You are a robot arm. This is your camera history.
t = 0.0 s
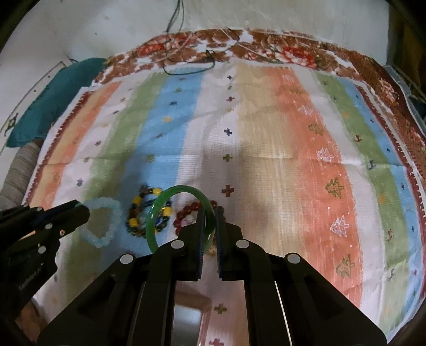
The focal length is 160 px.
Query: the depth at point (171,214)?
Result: about 23.5cm
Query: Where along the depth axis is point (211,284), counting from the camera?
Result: about 17.9cm
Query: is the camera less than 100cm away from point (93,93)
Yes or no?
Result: yes
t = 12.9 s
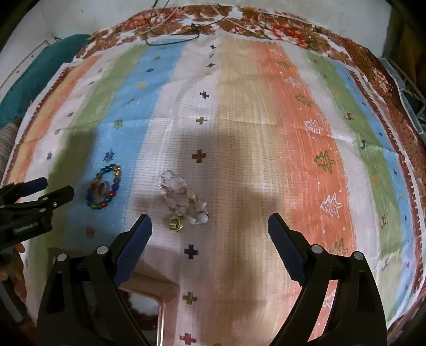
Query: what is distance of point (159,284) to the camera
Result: about 12.8cm
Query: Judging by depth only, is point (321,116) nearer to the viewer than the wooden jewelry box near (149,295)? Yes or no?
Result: no
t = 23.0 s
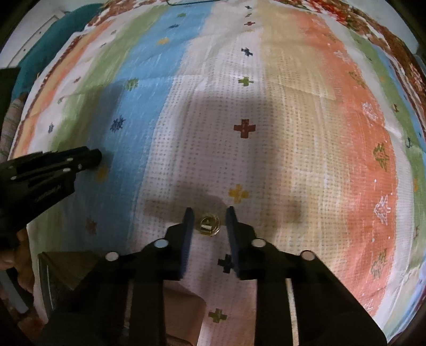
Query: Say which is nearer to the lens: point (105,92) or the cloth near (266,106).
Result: the cloth near (266,106)
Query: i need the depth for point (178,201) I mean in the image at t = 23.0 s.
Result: about 13.0cm
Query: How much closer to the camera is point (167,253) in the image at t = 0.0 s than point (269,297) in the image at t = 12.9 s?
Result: 6.5cm
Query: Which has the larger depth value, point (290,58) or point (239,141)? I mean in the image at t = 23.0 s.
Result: point (290,58)
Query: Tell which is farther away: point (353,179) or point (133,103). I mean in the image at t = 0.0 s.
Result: point (133,103)
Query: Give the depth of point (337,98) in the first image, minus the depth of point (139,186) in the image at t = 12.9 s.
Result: 16.1cm
